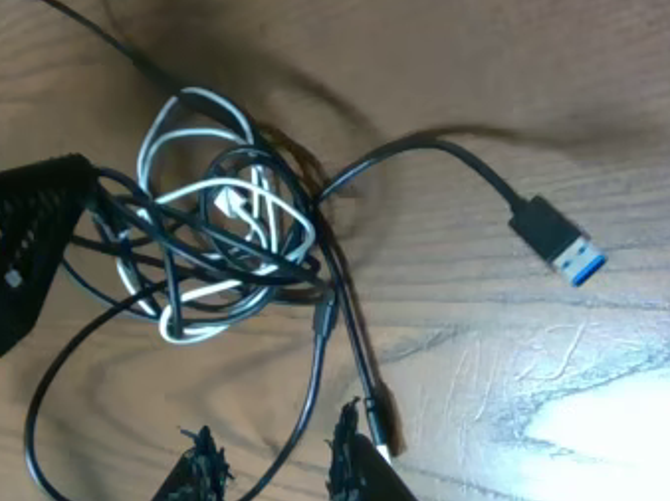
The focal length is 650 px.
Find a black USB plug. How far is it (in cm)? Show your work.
Location: (544, 226)
Edges: (523, 206), (591, 275)
Span in the image = √((591 − 523)² + (275 − 206)²) = 97 px
Physical span ≈ 3.7 cm
Distance = focal length × physical span / span in the image = 650 × 3.7 / 97 = 24.8 cm
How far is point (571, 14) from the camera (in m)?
0.239
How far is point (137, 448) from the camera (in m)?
0.446
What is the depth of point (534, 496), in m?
0.276
